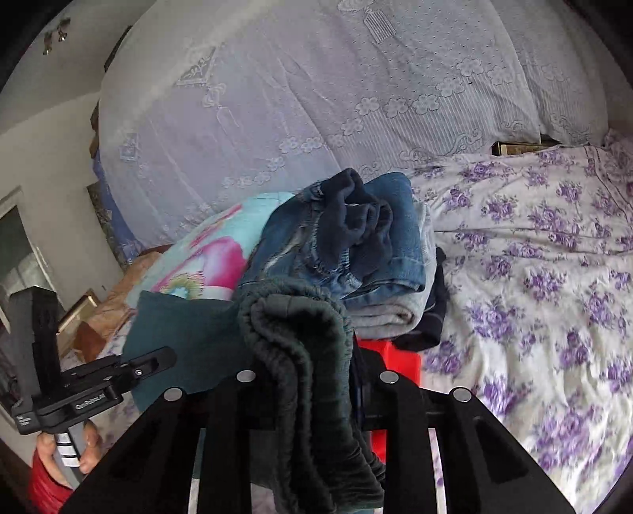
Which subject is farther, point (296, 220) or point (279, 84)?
point (279, 84)

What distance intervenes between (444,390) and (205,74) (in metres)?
0.817

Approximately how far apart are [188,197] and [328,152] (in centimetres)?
51.5

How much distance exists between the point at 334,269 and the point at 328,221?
0.045m

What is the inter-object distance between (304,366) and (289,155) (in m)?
0.569

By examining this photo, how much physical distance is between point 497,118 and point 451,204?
7.93 inches

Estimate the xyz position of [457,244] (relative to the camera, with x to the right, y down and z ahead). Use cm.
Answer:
(21.0, -3.8, 32.5)

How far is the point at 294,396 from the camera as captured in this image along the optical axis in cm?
7.3

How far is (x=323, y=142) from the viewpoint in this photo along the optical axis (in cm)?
50.3

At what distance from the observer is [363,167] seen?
1.610 ft

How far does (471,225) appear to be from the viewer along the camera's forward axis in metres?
0.313

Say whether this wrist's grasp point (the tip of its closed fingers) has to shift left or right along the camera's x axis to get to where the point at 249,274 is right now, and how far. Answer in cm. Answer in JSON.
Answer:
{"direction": "left", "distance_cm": 8.3}

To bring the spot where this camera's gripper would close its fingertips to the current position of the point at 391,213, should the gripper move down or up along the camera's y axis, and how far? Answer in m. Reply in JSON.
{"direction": "up", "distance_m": 0.090}

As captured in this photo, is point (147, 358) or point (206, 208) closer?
point (147, 358)

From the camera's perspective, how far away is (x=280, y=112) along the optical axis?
1.578 ft

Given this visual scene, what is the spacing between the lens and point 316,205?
0.272 meters

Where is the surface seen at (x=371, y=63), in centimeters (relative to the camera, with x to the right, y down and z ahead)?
(10.1, -39.4, 33.4)

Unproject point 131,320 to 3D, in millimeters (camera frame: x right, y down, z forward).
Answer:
(-557, 153, 558)

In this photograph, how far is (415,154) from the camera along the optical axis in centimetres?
40.9

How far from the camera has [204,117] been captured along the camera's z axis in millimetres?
530

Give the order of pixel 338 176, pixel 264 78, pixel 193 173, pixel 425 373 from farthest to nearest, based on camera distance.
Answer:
pixel 193 173 → pixel 264 78 → pixel 338 176 → pixel 425 373

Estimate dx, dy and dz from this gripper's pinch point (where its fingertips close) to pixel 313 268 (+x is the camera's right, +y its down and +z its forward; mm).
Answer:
(-6, -38, 87)

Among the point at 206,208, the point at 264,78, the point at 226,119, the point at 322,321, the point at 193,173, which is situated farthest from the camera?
the point at 206,208

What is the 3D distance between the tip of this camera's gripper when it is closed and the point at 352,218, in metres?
0.110

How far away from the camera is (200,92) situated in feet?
1.595

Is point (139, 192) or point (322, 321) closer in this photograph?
point (322, 321)

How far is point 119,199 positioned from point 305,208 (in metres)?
1.064
